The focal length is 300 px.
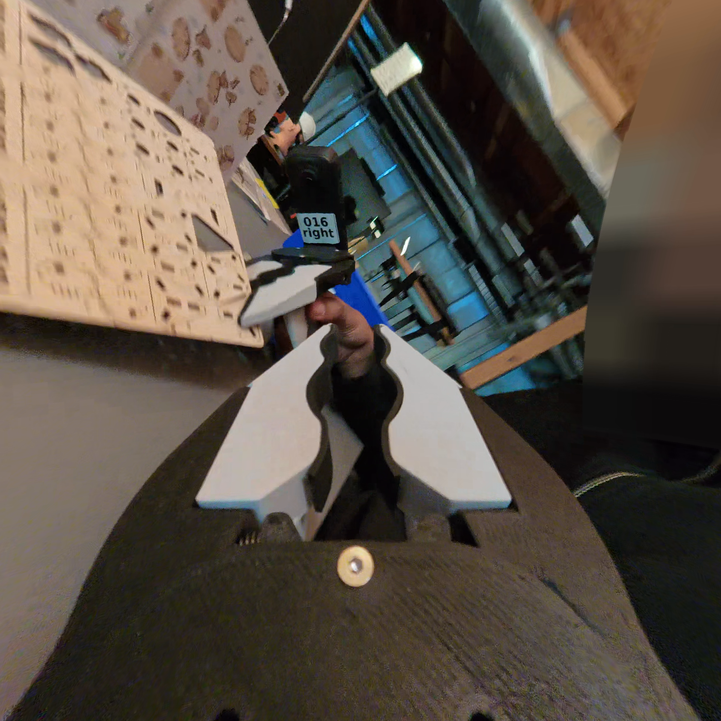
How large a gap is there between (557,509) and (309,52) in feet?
2.116

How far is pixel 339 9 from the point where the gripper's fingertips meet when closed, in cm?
59.5

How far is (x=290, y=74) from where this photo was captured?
0.453m

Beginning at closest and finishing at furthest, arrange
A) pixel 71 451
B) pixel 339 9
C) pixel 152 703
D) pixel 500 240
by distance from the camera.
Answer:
pixel 152 703 → pixel 71 451 → pixel 339 9 → pixel 500 240

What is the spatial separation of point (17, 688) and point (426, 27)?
5.883 m

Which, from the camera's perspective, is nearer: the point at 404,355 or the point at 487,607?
the point at 487,607

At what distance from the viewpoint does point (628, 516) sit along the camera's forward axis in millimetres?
195

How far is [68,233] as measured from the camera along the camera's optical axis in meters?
0.126

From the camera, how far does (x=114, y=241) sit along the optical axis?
14.1 centimetres

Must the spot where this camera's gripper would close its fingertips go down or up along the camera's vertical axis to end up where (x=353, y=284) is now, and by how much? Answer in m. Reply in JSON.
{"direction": "up", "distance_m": 0.136}

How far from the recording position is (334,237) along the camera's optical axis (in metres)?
0.297

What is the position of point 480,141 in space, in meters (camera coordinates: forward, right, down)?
(4.225, 1.681, -3.065)

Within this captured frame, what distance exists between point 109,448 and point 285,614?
119 millimetres

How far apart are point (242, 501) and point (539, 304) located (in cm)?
525.8

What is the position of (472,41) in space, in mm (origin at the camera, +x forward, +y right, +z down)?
(2601, 961, -2747)

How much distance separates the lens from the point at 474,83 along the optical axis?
3677 millimetres

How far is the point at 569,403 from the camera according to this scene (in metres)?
0.306

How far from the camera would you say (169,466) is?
7.1cm

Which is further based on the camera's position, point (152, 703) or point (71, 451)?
point (71, 451)

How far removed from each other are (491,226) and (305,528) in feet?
17.569

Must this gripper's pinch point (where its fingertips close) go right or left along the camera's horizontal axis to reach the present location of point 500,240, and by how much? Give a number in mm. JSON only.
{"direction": "right", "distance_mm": 2160}

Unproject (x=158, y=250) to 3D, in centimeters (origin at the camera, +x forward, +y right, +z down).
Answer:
(15.8, -10.5, -5.7)

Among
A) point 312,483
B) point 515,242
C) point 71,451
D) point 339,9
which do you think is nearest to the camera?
point 312,483

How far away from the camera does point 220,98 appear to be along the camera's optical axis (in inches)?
14.91

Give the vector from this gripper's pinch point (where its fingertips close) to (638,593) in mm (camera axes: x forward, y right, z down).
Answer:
(6, 146, 136)

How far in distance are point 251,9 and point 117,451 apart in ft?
1.678

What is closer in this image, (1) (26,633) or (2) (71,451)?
(1) (26,633)
